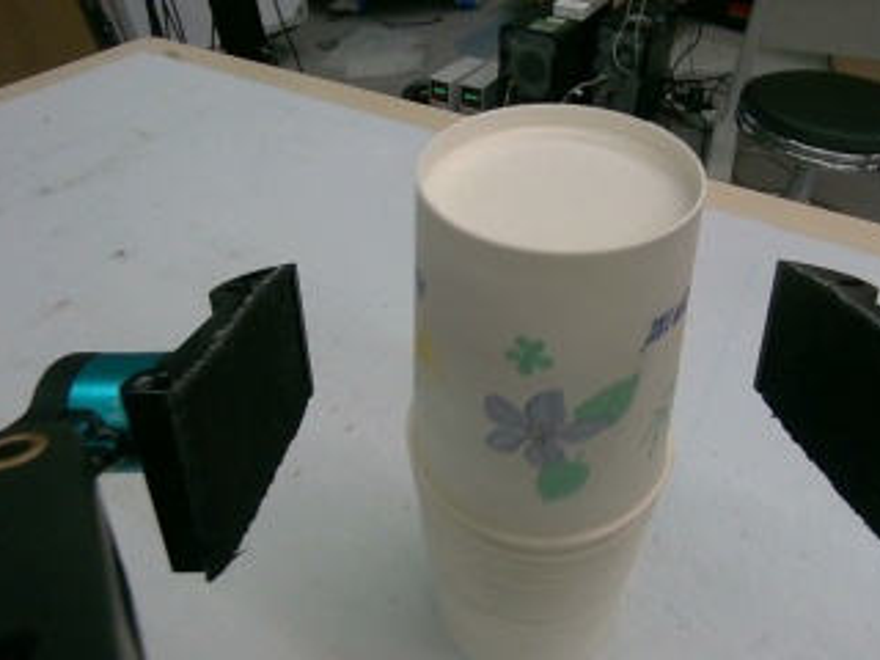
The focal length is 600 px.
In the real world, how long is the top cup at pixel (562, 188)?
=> Approximately 10.5 cm.
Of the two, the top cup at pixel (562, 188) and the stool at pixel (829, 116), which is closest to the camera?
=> The top cup.
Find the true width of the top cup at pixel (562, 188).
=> Approximately 5.7 cm.
